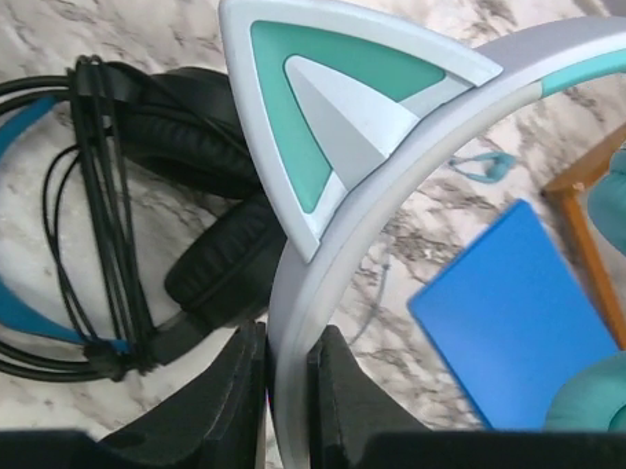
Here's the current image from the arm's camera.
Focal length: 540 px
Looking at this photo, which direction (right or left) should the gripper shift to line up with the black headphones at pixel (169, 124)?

Left

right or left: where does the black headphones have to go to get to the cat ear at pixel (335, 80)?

Right

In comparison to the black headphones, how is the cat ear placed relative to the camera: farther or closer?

Closer

